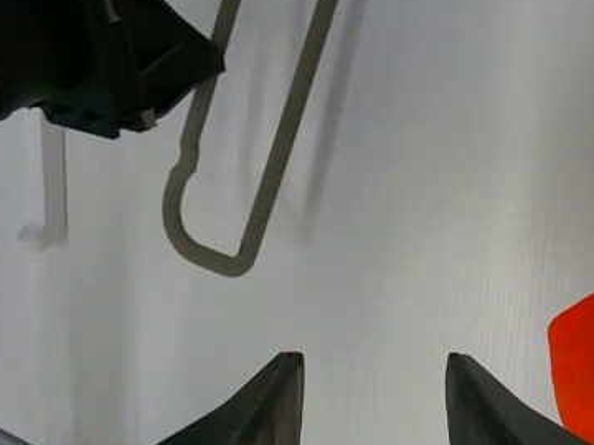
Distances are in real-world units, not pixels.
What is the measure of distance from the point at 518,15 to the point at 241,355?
11.26 inches

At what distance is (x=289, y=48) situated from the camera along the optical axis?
0.423 m

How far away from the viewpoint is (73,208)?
57.7cm

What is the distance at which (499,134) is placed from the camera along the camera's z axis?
337 mm

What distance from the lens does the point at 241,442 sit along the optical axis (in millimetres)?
92

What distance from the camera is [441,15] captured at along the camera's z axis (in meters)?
0.357

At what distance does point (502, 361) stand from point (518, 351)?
0.011m

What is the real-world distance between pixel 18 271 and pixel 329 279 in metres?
0.359

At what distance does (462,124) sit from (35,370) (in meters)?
0.479

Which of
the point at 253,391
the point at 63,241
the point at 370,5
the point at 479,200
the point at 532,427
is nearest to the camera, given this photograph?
the point at 532,427

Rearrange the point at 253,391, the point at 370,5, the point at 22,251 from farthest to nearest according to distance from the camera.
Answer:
the point at 22,251, the point at 370,5, the point at 253,391

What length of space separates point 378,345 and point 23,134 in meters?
0.369

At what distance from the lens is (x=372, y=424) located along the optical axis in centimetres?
39.5

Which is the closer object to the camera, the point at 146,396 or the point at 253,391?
the point at 253,391

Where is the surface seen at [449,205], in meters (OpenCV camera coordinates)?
(0.085, -0.010, 0.356)

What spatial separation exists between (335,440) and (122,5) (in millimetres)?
281

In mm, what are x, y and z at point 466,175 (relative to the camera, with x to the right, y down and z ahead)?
(93, -26, 350)

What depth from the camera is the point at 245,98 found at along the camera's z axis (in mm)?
449

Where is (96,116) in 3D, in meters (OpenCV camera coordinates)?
(-0.088, -0.046, 0.306)

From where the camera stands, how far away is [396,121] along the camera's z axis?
377mm

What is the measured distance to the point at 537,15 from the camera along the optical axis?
0.323 m

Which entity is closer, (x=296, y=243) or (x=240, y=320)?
(x=296, y=243)

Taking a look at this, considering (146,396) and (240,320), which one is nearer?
(240,320)
